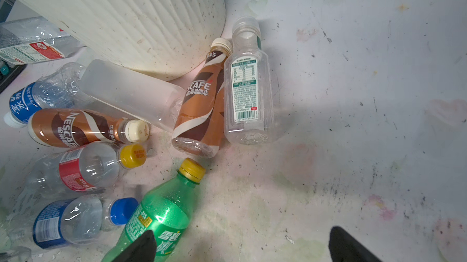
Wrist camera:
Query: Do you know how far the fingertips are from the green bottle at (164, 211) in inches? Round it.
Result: around 5 inches
